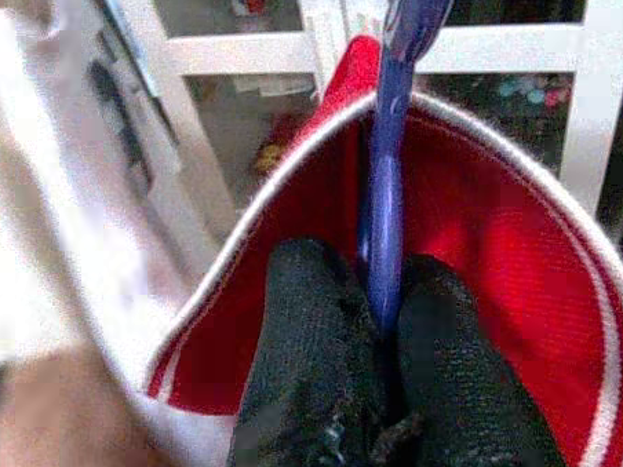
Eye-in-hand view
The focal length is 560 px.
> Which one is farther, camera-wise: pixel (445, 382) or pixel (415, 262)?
Pixel (415, 262).
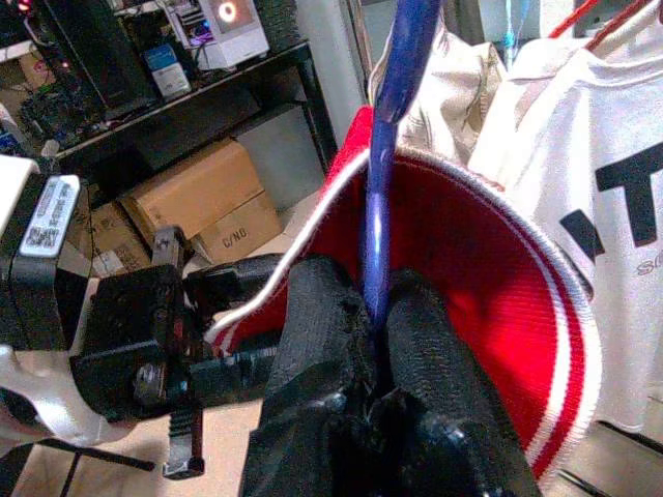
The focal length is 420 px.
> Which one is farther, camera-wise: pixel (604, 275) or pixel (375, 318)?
Pixel (604, 275).
